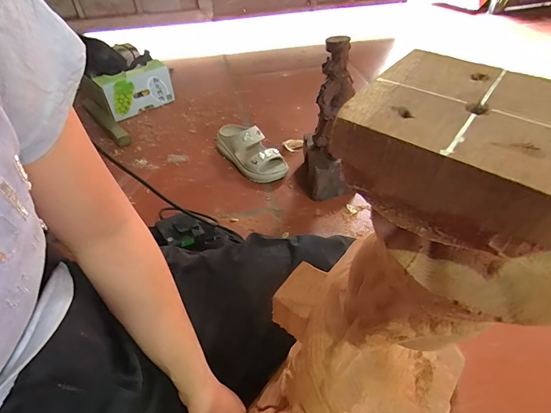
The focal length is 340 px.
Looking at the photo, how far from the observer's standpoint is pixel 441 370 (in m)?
0.522

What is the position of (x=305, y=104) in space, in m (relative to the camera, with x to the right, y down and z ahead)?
(0.103, -0.356, 1.179)

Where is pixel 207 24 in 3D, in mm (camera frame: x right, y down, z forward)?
(-317, -851, 1578)

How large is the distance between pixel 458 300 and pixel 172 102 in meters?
1.232

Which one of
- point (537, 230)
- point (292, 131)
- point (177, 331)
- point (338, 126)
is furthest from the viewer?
point (292, 131)

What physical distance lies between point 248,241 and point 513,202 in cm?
46.0

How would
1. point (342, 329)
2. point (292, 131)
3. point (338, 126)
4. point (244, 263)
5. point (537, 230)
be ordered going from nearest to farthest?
point (537, 230) < point (338, 126) < point (342, 329) < point (244, 263) < point (292, 131)

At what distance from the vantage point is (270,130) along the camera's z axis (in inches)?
44.14

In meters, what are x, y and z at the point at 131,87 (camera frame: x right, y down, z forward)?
(-0.465, -0.385, 1.095)

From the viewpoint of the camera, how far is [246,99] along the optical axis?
1.253 metres

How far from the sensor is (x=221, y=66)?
1459 mm

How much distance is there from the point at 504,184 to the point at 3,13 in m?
0.256

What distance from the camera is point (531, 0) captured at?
1802 millimetres

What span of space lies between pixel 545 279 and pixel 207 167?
2.931 feet

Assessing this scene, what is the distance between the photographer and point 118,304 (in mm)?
375

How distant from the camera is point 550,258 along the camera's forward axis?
0.124 meters

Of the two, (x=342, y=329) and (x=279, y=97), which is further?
(x=279, y=97)

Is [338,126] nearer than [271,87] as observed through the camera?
Yes

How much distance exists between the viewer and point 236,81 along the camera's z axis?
1.373 metres

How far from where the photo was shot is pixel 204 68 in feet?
4.756

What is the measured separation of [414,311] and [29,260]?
0.232m

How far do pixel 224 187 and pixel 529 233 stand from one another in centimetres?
82.3

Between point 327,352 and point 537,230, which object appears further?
point 327,352
